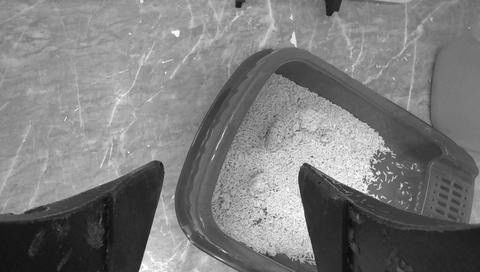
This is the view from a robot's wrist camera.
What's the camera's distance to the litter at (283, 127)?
0.329 m
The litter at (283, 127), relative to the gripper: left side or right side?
right
